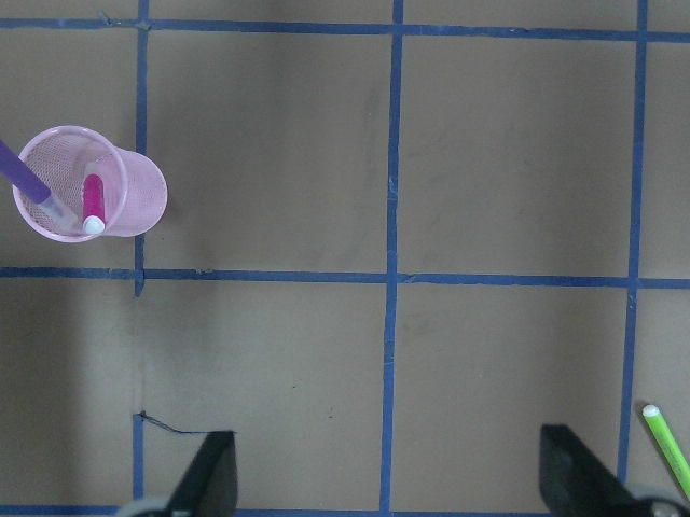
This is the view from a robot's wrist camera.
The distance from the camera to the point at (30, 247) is 49 centimetres.
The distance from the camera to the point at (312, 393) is 50 centimetres.
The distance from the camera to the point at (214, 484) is 12 centimetres.
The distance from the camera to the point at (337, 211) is 49 centimetres.
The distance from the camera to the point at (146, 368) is 49 centimetres.
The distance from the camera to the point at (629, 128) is 49 centimetres.
